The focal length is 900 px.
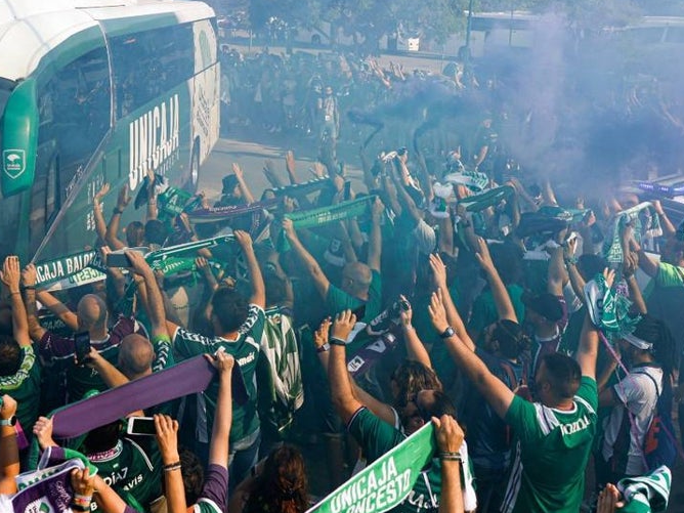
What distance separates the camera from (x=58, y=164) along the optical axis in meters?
7.92

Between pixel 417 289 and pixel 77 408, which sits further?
pixel 417 289

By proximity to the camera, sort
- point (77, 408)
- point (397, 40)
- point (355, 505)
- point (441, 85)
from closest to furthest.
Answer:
point (355, 505), point (77, 408), point (441, 85), point (397, 40)

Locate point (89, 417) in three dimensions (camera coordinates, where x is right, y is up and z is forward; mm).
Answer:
(-1098, -698, 3891)

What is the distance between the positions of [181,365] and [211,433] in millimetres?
434

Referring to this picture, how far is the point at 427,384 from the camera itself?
4.30 m

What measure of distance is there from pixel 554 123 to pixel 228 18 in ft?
108

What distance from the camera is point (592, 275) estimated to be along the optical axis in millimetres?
7234

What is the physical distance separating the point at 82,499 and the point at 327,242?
5.16m

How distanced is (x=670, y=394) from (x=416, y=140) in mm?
9383

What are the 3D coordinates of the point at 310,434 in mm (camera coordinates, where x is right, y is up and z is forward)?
(-239, -1317, 6778)

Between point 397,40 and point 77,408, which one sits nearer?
point 77,408

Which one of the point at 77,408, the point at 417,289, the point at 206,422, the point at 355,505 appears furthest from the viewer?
the point at 417,289

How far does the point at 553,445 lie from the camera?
13.6 ft

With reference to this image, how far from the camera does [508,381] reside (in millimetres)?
5214

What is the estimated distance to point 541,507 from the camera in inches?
170

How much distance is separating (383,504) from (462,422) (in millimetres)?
2057

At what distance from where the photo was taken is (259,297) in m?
5.60

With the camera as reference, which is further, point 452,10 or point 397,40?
point 397,40

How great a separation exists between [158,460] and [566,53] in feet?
82.9

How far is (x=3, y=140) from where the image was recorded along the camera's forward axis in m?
6.25

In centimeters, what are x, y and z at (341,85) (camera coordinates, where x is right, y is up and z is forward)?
(-2, 459, 2387)

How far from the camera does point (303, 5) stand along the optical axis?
37706 millimetres
